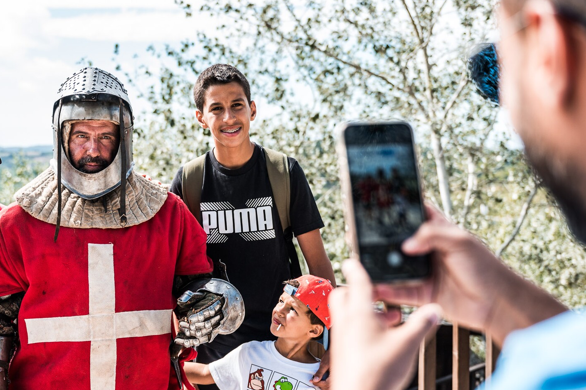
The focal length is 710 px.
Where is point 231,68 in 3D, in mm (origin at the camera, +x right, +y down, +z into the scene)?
(-287, -584, 3283)

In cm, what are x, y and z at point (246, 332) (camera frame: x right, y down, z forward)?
(-20, 59, 300)

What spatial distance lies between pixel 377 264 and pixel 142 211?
1677mm

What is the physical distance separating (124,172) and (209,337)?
67 centimetres

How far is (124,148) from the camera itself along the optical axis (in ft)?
8.50

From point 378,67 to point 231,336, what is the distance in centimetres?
467

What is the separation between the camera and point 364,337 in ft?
2.52

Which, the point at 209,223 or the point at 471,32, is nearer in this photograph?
the point at 209,223

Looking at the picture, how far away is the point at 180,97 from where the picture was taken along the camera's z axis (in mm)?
7374

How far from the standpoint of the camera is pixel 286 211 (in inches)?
122

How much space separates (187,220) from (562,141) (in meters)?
2.10

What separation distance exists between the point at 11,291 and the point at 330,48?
5.08 meters

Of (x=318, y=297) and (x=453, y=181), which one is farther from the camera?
(x=453, y=181)

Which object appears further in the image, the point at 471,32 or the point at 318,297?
the point at 471,32

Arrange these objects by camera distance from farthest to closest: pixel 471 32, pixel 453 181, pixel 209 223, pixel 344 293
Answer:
pixel 453 181
pixel 471 32
pixel 209 223
pixel 344 293

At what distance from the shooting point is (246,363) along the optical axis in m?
2.61

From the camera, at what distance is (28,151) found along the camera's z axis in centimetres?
1439

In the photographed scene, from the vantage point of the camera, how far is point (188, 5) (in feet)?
22.6

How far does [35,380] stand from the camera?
2.36m

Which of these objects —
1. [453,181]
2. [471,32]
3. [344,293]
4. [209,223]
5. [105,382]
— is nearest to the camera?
[344,293]

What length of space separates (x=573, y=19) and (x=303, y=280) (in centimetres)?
208

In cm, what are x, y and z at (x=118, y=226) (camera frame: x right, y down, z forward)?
(-62, 11, 246)

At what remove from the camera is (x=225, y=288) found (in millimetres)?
2504
